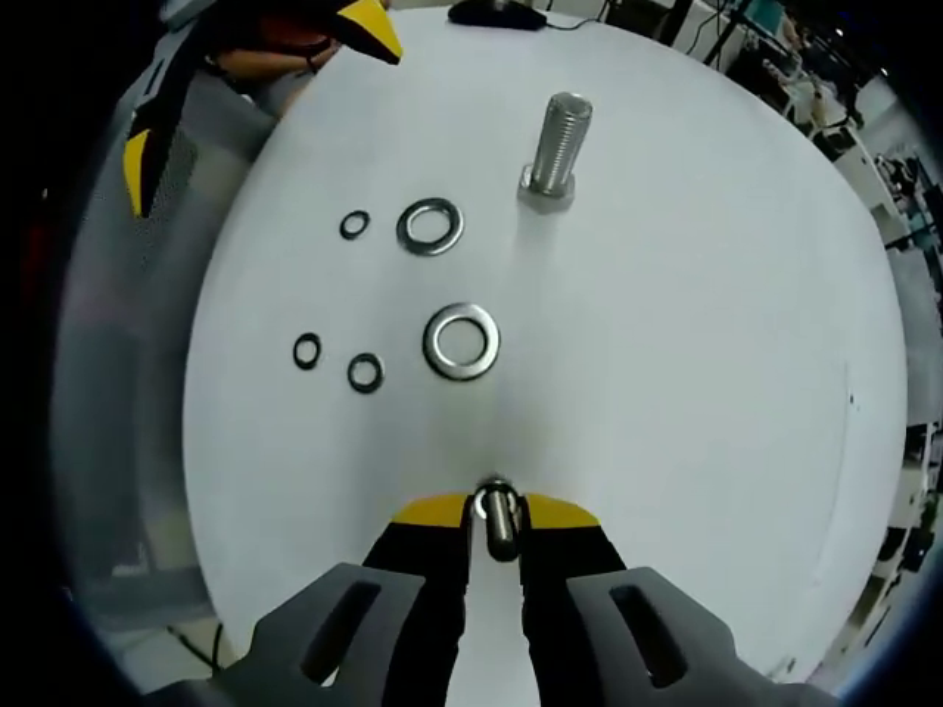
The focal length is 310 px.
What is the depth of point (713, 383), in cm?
14.4
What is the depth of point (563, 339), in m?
0.15
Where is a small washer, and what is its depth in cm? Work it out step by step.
Location: (358, 360)
Edges: (366, 352), (366, 394)
Apparent span = 394 - 352 = 42 px
True span ≈ 2.0 cm
Depth = focal length · true span / apparent span = 310 · 2.0 / 42 = 14.8 cm
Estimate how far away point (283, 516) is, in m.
0.13
